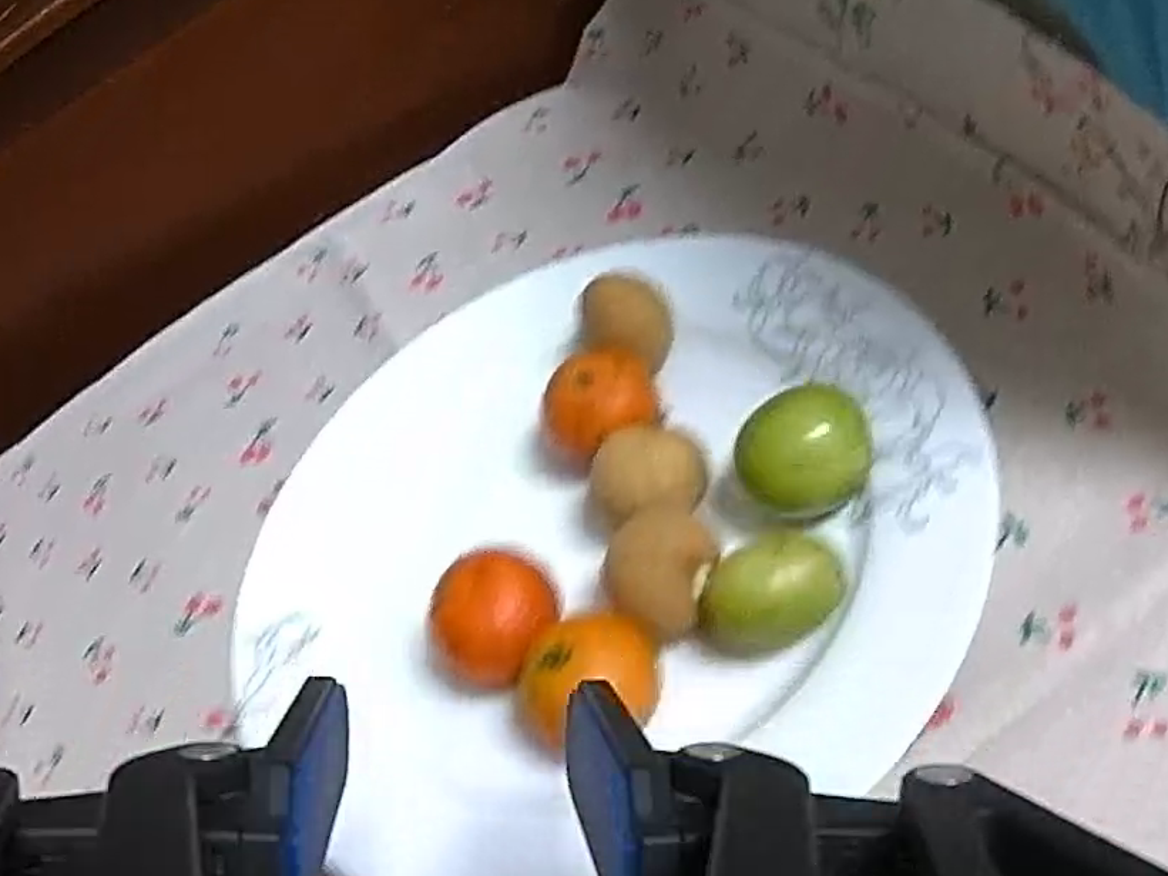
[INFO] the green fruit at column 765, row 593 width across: 3.3 centimeters.
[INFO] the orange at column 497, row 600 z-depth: 24.2 centimeters.
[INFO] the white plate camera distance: 23.0 centimeters.
